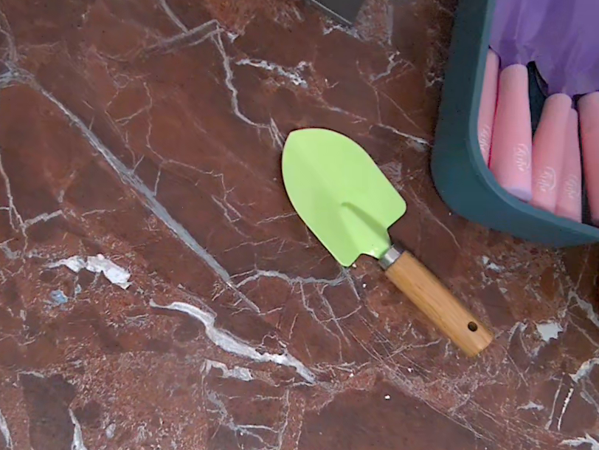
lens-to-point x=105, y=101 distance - 34.4 centimeters.
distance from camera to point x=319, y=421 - 34.5 centimeters.
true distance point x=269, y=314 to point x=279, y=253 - 4.2 centimeters.
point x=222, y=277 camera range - 34.4 centimeters.
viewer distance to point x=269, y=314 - 35.0 centimeters.
